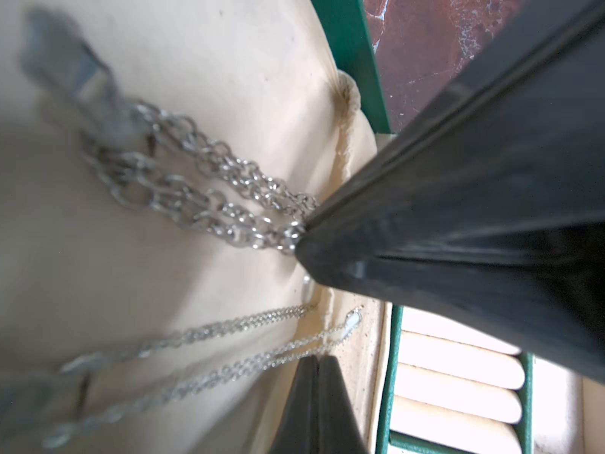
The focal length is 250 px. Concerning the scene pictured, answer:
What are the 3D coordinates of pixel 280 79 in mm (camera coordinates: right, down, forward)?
(-7, -43, 80)

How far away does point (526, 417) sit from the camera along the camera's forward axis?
0.119 meters

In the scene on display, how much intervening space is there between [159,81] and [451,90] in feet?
0.179

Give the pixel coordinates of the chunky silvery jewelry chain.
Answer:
(217, 226)

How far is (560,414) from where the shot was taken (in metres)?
0.126

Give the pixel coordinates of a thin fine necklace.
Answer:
(230, 369)

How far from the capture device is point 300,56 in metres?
0.087

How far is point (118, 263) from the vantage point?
0.159ft

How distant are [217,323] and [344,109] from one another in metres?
0.095

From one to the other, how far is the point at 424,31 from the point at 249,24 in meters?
0.238

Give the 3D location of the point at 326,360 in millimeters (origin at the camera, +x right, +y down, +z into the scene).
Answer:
(9, 44, 89)

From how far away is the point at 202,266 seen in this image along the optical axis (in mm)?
62

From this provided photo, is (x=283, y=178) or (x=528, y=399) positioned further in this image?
(x=528, y=399)

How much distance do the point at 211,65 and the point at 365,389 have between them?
0.141 meters

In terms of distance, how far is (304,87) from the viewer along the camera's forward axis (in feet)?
0.297

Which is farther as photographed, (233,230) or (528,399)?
(528,399)

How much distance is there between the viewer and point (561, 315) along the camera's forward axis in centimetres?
4.7

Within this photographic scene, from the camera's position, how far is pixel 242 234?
0.230ft

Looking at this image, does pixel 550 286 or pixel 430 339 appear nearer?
pixel 550 286
